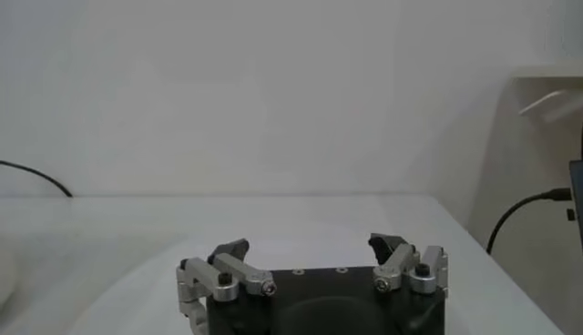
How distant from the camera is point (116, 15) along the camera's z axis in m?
0.496

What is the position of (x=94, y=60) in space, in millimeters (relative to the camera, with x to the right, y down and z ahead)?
(-354, -200, 526)

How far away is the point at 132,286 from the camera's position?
296 millimetres

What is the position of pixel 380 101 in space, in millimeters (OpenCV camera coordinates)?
(143, -119, 499)

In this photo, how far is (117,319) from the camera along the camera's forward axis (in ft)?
0.844

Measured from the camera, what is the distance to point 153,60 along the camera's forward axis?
0.515 meters

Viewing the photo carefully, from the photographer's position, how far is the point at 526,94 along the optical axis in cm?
44.5

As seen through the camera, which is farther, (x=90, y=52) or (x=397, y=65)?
(x=90, y=52)

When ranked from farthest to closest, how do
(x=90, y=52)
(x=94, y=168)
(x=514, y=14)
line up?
(x=94, y=168) > (x=90, y=52) > (x=514, y=14)

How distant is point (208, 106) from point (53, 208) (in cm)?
35.7

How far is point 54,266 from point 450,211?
621mm

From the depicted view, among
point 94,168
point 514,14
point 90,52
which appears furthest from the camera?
point 94,168

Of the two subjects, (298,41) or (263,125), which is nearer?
(298,41)

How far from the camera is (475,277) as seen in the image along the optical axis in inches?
12.48

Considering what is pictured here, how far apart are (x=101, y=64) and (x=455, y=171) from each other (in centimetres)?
65.2

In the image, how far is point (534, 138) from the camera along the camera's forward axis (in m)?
0.461

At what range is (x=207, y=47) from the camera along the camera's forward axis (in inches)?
19.61

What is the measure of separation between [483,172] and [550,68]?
191 mm

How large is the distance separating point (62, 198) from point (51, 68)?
0.256 meters

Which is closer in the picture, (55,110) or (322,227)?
(322,227)

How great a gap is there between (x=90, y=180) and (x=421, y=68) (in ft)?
2.183

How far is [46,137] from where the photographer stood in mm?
592

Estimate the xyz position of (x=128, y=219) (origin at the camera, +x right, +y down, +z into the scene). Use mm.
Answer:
(-279, 79, 503)
